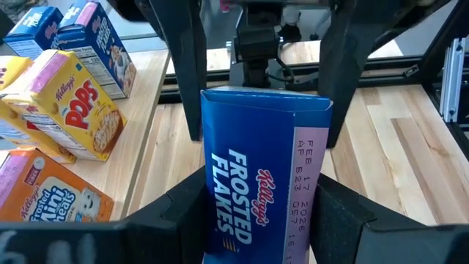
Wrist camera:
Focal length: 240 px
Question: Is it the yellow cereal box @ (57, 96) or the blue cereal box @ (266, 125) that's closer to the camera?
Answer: The blue cereal box.

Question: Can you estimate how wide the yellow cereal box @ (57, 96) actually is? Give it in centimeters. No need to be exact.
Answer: 8 centimeters.

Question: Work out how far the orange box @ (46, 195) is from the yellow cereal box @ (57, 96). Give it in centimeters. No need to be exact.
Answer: 11 centimeters.

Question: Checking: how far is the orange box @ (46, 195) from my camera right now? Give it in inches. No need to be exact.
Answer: 8 inches.

